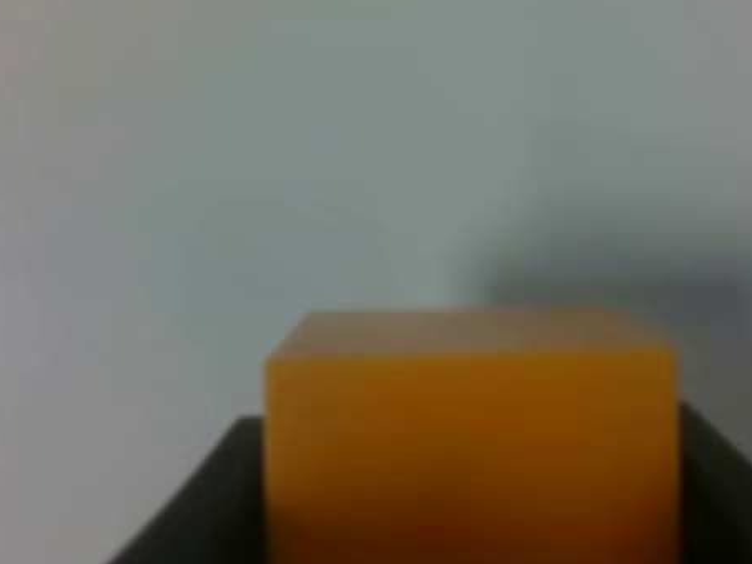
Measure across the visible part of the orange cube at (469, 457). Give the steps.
True span ≈ 4.1 cm
Endpoints: (267, 457), (677, 457)
Span in the image = 677 - 267 = 410 px
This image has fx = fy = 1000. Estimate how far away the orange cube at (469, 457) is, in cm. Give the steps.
Distance from the camera = focal length * true span / span in the image = 1000 * 4.1 / 410 = 10.0 cm
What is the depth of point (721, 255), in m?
0.16
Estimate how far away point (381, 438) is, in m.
0.10
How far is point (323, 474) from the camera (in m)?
0.10
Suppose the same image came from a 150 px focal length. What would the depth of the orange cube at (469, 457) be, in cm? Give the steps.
Distance from the camera = focal length * true span / span in the image = 150 * 4.1 / 410 = 1.5 cm
